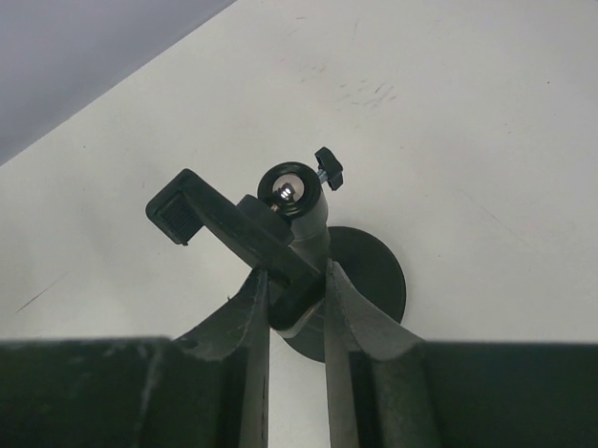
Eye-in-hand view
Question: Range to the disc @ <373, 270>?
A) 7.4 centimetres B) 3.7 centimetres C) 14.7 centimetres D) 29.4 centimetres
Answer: D)

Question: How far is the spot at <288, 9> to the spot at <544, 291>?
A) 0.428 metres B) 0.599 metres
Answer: A)

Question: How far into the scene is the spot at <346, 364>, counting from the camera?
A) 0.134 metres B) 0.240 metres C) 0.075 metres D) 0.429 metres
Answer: C)

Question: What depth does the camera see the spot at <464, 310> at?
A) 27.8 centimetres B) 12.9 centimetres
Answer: A)

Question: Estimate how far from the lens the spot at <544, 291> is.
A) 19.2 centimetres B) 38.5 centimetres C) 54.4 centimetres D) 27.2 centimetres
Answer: D)

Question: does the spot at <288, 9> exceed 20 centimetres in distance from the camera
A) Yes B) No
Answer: A)

